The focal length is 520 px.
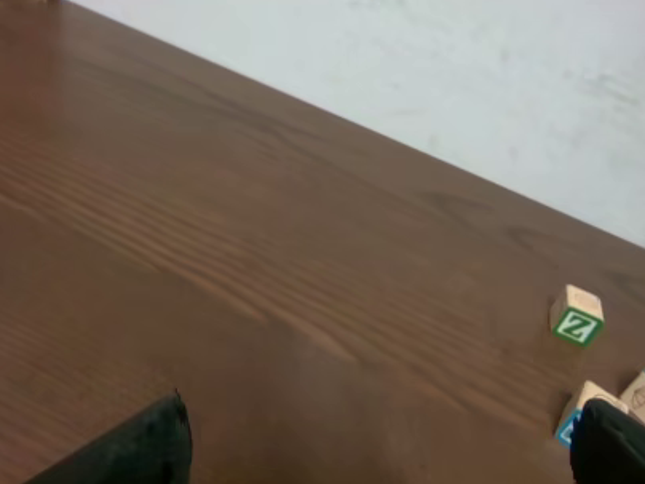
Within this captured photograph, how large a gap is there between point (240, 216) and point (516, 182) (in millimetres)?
335

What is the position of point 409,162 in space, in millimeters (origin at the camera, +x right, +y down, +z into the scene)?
(97, -89, 570)

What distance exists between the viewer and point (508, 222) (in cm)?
51.8

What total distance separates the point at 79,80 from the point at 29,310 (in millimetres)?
302

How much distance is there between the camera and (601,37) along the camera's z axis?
18.85 inches

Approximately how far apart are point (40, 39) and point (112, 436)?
0.60 metres

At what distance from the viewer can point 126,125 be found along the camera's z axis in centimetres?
47.4

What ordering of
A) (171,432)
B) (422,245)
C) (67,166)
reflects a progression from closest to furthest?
(171,432) < (67,166) < (422,245)

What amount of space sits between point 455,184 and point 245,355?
338mm

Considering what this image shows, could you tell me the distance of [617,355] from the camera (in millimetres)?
387

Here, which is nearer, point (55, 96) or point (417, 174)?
point (55, 96)

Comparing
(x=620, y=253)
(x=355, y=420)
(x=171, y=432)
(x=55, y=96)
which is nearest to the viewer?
(x=171, y=432)

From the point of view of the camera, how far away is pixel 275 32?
59.9cm

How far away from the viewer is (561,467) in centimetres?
28.9

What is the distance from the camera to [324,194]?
18.40 inches

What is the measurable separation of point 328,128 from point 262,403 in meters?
0.37

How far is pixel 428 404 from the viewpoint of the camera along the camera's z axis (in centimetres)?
30.4

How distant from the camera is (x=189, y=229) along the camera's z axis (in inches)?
14.97

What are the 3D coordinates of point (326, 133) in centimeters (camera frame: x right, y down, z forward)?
(0.6, -11.9, 57.0)

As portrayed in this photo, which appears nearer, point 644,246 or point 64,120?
point 64,120

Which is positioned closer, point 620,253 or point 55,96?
point 55,96

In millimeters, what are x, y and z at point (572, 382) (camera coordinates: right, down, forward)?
(177, 100, 349)

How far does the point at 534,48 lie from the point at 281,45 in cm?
28.0
